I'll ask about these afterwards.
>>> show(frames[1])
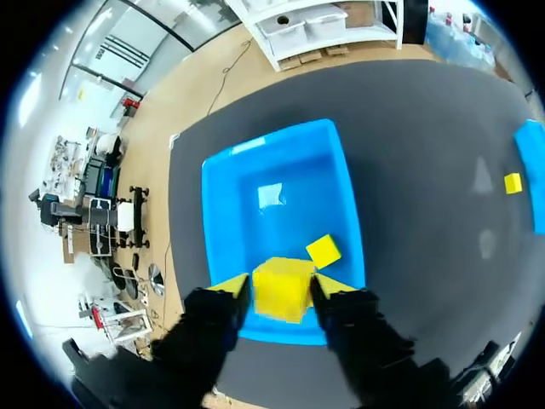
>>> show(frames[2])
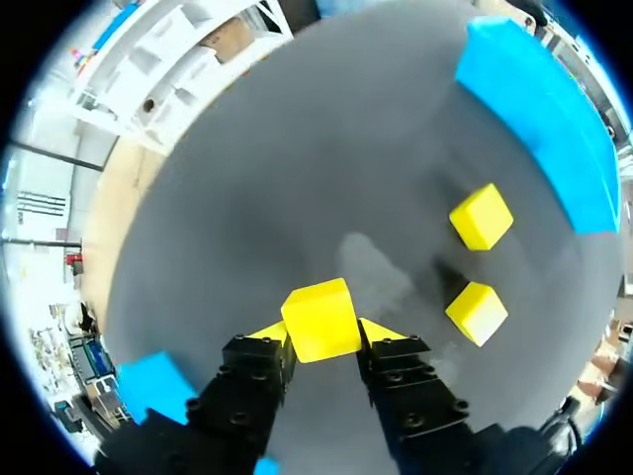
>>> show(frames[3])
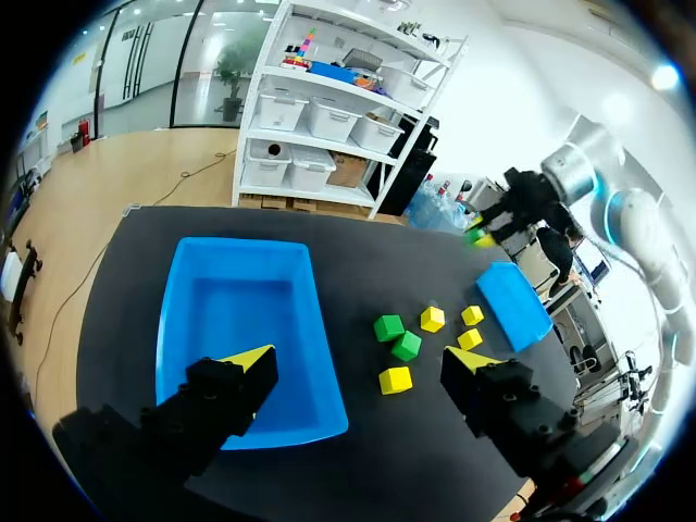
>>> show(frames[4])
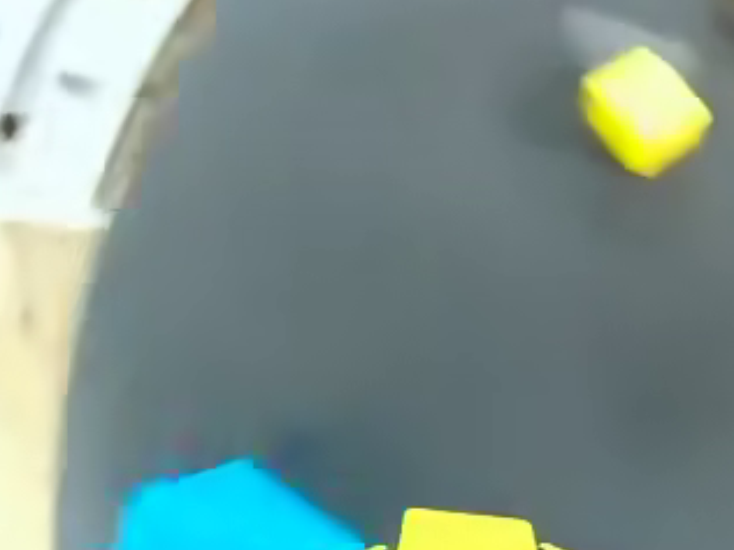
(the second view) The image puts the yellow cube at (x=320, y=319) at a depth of 3 inches.
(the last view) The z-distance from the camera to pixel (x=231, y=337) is 9 inches.
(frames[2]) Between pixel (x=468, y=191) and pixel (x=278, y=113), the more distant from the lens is pixel (x=278, y=113).
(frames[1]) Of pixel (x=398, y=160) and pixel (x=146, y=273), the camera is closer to pixel (x=398, y=160).
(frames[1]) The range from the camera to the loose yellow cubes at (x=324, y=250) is 8 inches.
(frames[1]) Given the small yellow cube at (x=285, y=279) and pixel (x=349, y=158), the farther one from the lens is pixel (x=349, y=158).
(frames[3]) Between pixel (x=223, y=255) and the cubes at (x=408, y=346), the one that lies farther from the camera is the cubes at (x=408, y=346).
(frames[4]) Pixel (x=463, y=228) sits 8 inches from the camera.
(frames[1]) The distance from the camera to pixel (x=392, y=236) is 7 inches.
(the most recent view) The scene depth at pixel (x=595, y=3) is 7 inches.
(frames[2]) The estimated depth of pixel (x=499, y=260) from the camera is 5 inches.
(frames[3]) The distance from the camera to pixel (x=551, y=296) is 74 inches.
